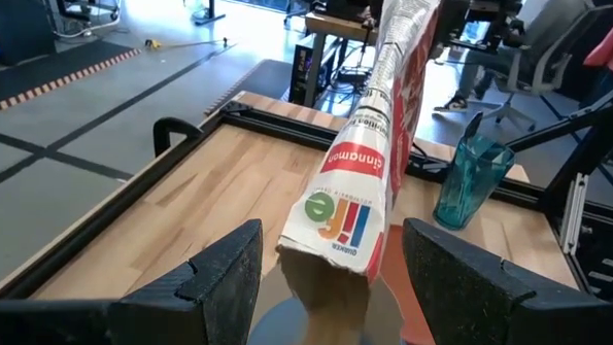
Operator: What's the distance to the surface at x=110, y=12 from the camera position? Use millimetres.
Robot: 3758 millimetres
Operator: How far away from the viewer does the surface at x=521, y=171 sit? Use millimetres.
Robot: 806 millimetres
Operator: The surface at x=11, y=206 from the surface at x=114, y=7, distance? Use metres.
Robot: 3.22 metres
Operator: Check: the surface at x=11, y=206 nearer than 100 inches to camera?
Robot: yes
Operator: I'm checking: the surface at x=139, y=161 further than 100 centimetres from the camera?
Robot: yes
